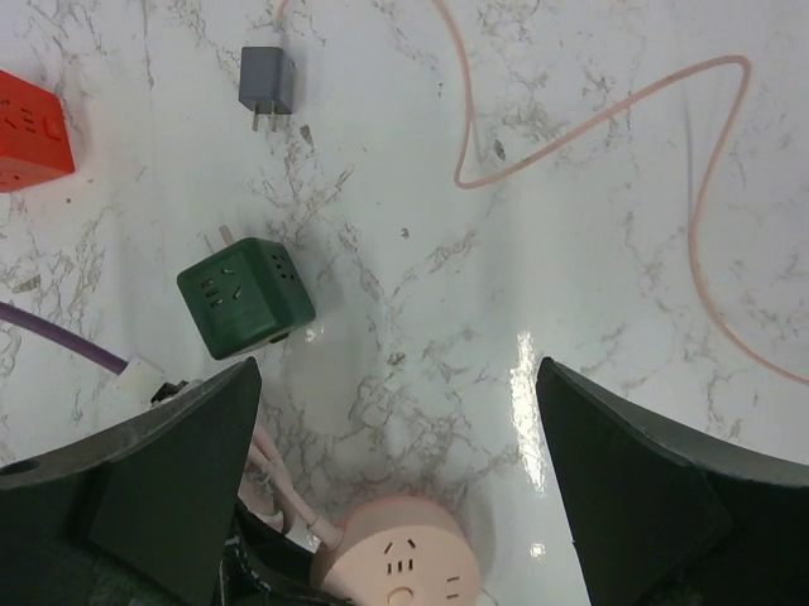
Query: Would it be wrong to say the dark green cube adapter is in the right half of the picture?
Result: yes
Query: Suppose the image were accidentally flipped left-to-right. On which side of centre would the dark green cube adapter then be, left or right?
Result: right
